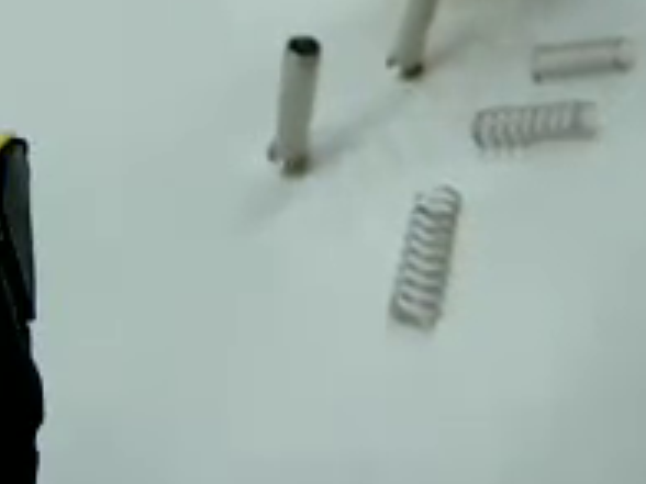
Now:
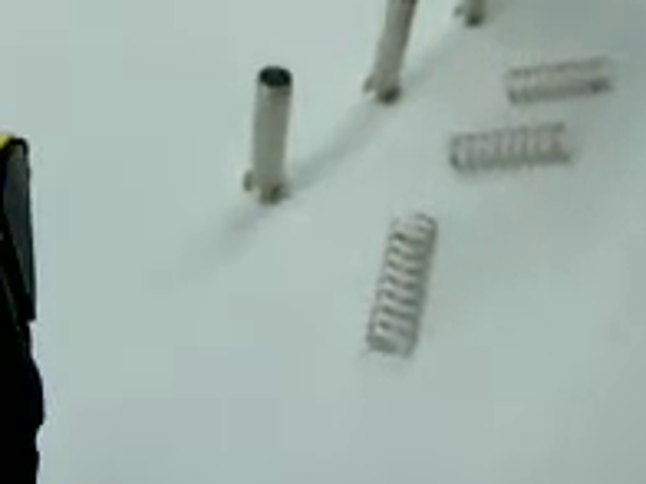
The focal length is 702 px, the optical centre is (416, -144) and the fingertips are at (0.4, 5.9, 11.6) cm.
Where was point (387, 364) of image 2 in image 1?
[409, 338]
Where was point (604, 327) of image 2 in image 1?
[625, 303]
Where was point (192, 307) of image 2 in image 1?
[215, 280]
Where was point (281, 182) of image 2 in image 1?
[306, 154]
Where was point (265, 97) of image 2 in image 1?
[293, 66]
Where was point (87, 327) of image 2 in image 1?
[109, 302]
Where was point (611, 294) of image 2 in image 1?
[632, 270]
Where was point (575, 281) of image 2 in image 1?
[597, 257]
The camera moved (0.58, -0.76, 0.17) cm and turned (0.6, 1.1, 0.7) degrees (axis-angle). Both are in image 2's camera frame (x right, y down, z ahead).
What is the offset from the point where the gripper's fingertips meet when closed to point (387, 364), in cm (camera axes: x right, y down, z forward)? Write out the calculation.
In image 1: (409, 338)
Lens distortion: too large to triangulate
Depth ≈ 17.5 cm
Right of the camera ≈ -0.9 cm
Down from the camera ≈ 15.7 cm
From the fingertips = (right, down, depth) - fingertips = (-0.9, 15.7, 17.5) - (0.4, 5.9, 11.6) = (-1.3, 9.8, 5.9) cm
Would the fingertips close on that exact spot? no
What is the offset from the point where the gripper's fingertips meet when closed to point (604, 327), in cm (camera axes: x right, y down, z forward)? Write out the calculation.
In image 1: (625, 303)
Lens distortion: too large to triangulate
Depth ≈ 19.8 cm
Right of the camera ≈ 6.6 cm
Down from the camera ≈ 16.5 cm
From the fingertips = (right, down, depth) - fingertips = (6.6, 16.5, 19.8) - (0.4, 5.9, 11.6) = (6.2, 10.6, 8.2) cm
Would the fingertips close on that exact spot? no
